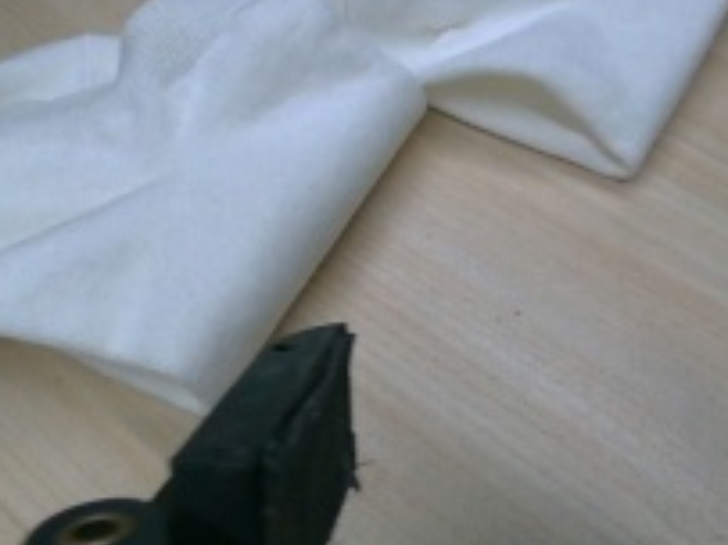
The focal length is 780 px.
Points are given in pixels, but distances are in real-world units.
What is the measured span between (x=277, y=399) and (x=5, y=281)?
0.262 feet

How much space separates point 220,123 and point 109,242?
0.032 metres

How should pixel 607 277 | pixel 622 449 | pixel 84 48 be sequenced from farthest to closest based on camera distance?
pixel 84 48, pixel 607 277, pixel 622 449

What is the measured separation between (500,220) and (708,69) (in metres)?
0.069

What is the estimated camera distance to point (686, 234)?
0.154 metres

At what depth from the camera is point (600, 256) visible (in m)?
0.154

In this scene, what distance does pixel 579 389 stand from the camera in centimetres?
13.8

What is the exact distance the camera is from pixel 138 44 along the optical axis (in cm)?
16.5

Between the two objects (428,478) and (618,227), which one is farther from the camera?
(618,227)

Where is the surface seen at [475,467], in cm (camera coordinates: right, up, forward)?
(1.9, -3.4, 13.3)

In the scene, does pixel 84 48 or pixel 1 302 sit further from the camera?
pixel 84 48

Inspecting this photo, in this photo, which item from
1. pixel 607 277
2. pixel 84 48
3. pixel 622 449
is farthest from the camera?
pixel 84 48

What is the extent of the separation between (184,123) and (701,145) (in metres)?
0.109

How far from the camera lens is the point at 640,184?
6.41 inches

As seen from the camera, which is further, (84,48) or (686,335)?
(84,48)

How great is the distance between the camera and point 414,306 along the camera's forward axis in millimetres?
153

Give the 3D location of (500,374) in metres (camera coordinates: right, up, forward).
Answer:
(0.025, -0.019, 0.142)

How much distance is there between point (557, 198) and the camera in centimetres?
16.4

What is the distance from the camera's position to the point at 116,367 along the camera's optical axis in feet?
0.471

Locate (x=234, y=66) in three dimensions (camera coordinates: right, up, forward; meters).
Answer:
(-0.024, 0.039, 0.160)

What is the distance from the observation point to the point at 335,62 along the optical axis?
0.165 metres

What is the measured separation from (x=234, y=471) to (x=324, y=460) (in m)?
0.018

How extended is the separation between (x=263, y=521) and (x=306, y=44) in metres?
0.115
